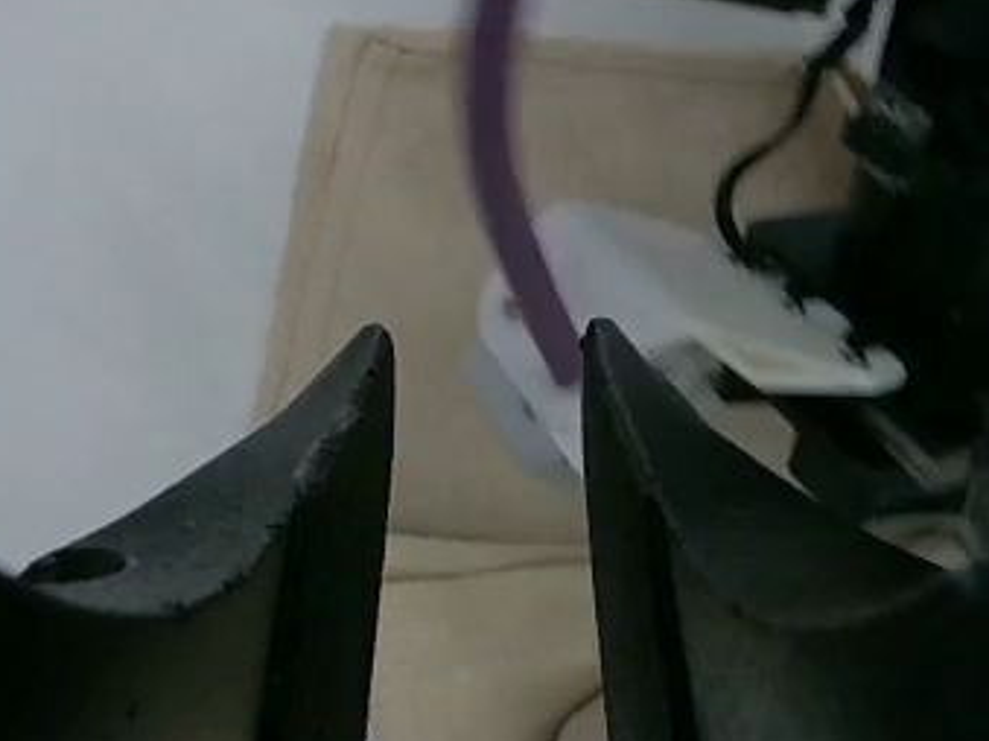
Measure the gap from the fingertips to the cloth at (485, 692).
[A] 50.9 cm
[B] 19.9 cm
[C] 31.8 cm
[B]
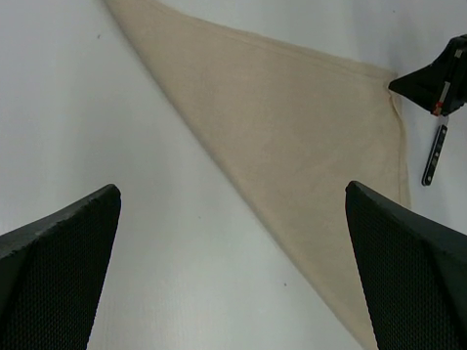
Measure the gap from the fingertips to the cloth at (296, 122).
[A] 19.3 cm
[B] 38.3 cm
[B]
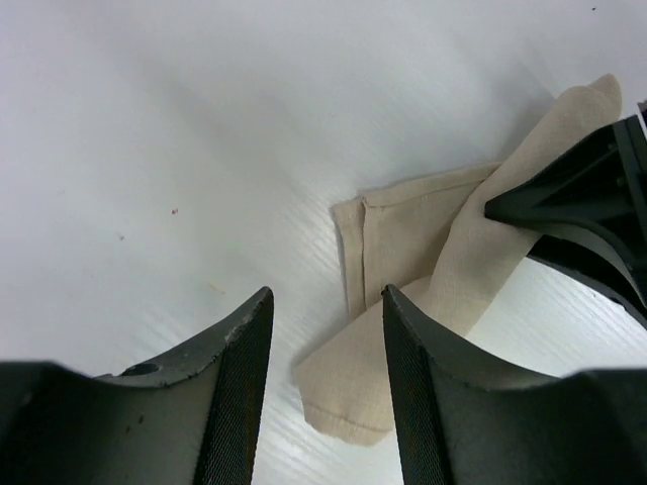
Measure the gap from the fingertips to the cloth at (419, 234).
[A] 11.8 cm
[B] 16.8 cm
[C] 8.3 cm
[A]
